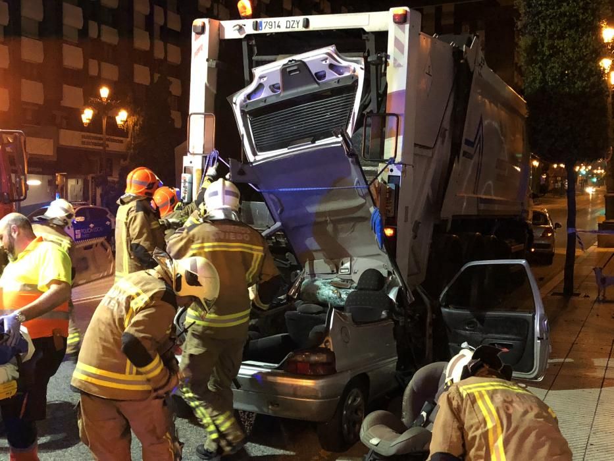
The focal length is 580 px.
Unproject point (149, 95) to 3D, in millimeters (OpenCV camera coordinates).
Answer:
(-7180, -6173, 26703)

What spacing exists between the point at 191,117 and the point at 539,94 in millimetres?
5523

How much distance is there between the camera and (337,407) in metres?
3.87

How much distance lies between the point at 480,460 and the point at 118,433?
65.7 inches

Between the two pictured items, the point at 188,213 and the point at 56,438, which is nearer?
the point at 56,438

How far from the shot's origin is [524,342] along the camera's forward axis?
4.51 metres

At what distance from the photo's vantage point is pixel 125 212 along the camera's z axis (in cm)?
543

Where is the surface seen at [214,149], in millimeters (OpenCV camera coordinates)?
(-956, -843, 6070)

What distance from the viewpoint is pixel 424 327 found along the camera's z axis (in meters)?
4.99

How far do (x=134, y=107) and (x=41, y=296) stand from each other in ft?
81.6

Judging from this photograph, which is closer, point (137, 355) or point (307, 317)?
point (137, 355)

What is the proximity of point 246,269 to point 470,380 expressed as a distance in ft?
6.78

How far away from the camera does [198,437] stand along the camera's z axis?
4148 millimetres

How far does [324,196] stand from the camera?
540 centimetres

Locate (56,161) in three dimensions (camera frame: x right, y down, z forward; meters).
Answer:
(-11.06, -3.06, 25.80)

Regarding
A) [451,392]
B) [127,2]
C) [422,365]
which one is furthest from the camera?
[127,2]

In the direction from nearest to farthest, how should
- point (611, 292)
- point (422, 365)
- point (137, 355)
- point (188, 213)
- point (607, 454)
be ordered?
point (137, 355) → point (607, 454) → point (422, 365) → point (188, 213) → point (611, 292)

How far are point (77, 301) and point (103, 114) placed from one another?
14.7 m

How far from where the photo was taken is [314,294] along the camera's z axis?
5.58 meters

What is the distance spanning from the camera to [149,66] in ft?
104

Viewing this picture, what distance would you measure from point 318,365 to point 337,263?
213 centimetres

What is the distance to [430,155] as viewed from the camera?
19.5 feet

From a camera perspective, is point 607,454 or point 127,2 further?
point 127,2
